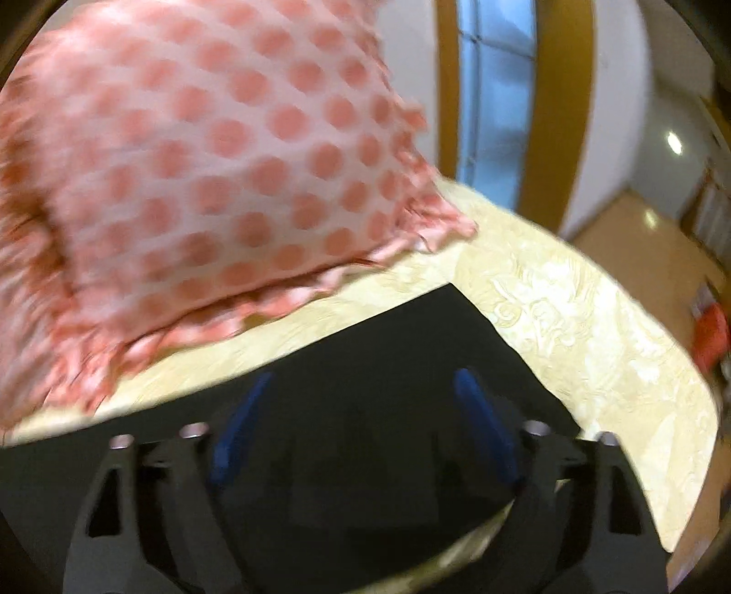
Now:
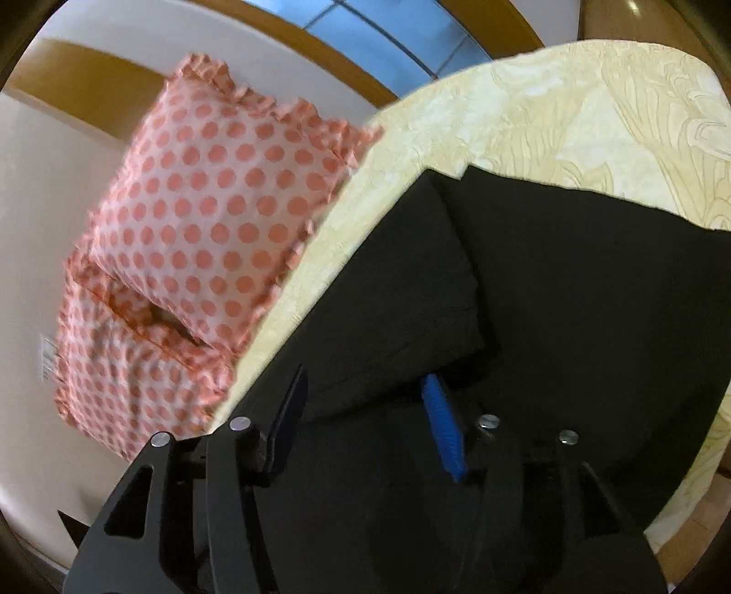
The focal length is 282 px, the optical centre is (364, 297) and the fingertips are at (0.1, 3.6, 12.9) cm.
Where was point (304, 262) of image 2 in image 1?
[292, 318]
